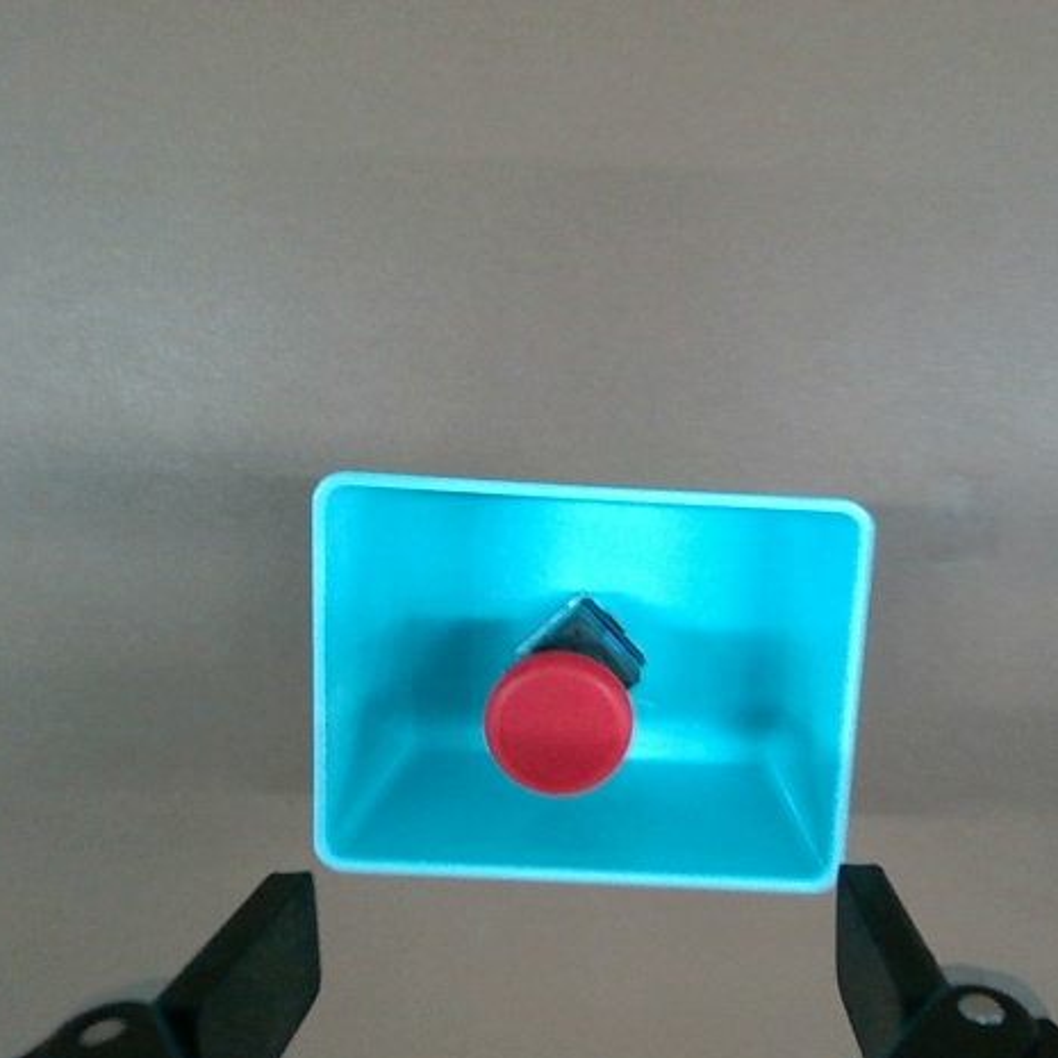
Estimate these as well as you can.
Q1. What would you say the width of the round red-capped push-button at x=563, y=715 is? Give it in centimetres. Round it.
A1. 4 cm

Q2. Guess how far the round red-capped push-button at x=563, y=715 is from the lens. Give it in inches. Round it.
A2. 9 in

